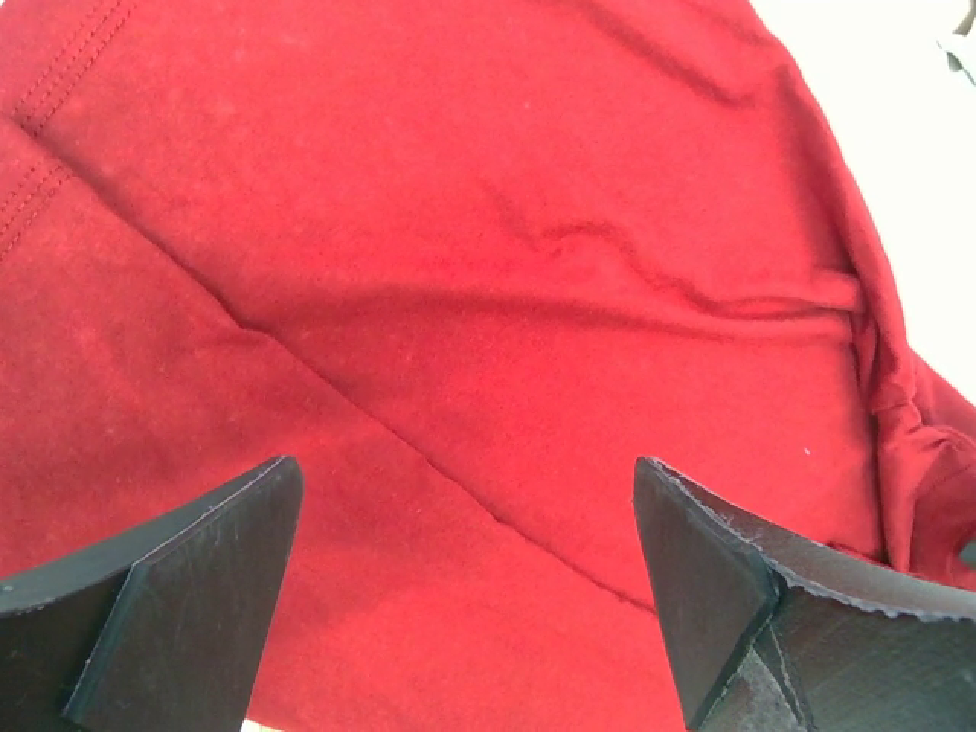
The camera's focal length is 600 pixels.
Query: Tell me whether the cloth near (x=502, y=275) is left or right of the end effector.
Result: Right, no doubt.
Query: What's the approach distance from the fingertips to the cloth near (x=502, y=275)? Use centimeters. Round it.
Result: Approx. 11 centimeters.
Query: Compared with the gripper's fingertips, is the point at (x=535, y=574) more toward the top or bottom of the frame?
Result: The point at (x=535, y=574) is nearer the bottom of the frame than the gripper's fingertips.
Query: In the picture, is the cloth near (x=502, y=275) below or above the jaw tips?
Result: In the picture, the cloth near (x=502, y=275) is above the jaw tips.
